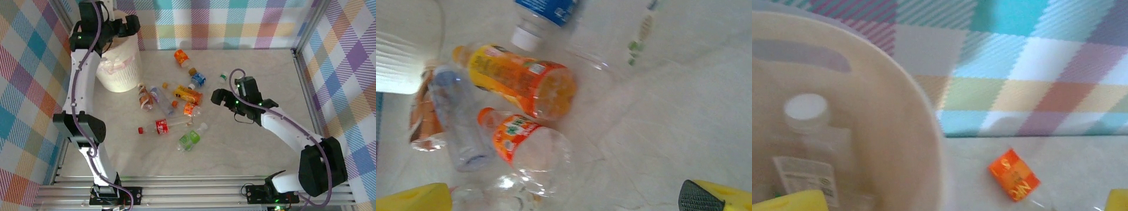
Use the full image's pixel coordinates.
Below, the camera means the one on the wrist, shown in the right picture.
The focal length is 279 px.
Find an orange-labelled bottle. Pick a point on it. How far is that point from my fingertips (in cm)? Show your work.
Where the fingertips would meet: at (966, 204), depth ≈ 9.3 cm
Orange-labelled bottle: at (1015, 175), depth ≈ 46.2 cm
Ahead = object depth − fingertip depth = 46.2 − 9.3 = 36.9 cm
Right of the fingertips ≈ 8.5 cm
Down from the fingertips ≈ 9.1 cm
Distance = √(ahead² + right² + down²) = √(36.9² + 8.5² + 9.1²) = 38.9 cm
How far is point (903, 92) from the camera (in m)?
0.222
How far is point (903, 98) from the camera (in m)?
0.227
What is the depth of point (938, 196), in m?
0.169
